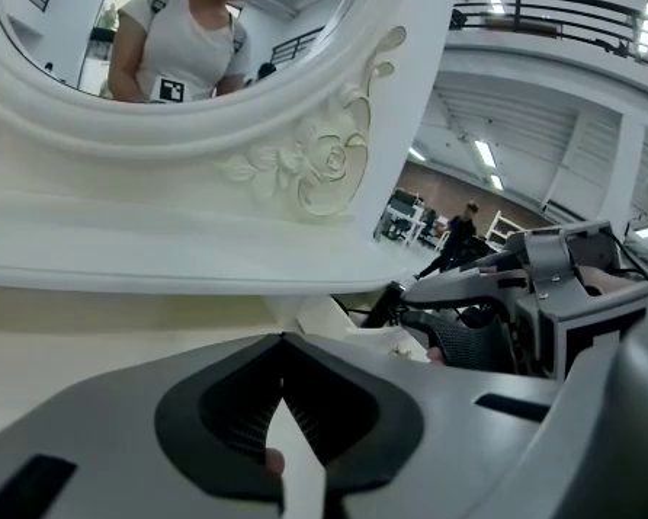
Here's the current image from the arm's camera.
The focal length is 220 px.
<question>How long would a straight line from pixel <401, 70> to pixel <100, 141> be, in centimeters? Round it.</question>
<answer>roughly 43 centimeters</answer>
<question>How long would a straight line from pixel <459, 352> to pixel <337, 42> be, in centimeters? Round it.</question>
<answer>roughly 32 centimeters</answer>
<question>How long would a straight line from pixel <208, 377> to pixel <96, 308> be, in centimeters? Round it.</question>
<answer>roughly 19 centimeters</answer>
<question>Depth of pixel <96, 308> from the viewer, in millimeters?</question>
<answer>roughly 143 millimeters</answer>
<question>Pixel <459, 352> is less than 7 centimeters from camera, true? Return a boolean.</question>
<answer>false</answer>
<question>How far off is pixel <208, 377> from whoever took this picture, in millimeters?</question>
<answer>roughly 67 millimeters</answer>
